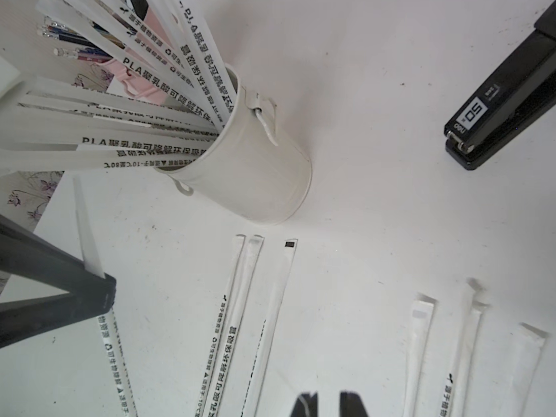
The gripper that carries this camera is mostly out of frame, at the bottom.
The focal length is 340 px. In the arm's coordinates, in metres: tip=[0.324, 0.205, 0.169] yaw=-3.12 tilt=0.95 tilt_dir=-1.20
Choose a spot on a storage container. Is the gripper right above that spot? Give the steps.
Storage container: pixel (253, 176)
Where the gripper would land: (427, 392)
Gap right in the picture ≈ -0.108 m
Gap up in the picture ≈ 0.146 m
Picture right, in the arm's axes = (cos(yaw), sin(yaw)) = (cos(-3.12), sin(-3.12)) = (-1.000, -0.022)
Picture up, in the arm's axes = (-sin(yaw), cos(yaw)) = (0.022, -1.000)
Move = gap right × picture right + gap up × picture up = -0.108 × (-1.000, -0.022) + 0.146 × (0.022, -1.000) = (0.111, -0.144) m
Target = tip + move = (0.324, 0.205) + (0.111, -0.144) = (0.435, 0.061) m
Length of the move = √(0.111² + (-0.144)²) = 0.182 m
Lined up (within 0.02 m)? 0.182 ≥ 0.02, so no
